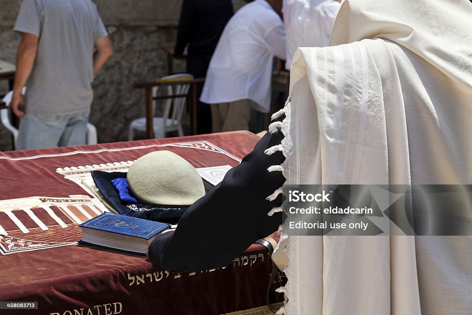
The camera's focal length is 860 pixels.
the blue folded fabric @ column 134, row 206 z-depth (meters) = 2.06
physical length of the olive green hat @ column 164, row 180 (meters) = 0.19
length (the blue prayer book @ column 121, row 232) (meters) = 0.19
